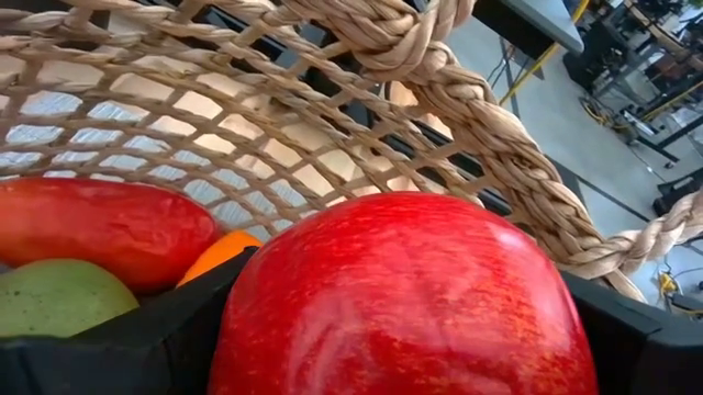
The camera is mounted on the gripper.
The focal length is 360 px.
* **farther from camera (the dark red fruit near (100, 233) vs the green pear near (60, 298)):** The dark red fruit
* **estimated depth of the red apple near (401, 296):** 6.0 centimetres
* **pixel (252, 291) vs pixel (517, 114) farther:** Pixel (517, 114)
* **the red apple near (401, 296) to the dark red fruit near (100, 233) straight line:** 17.5 centimetres
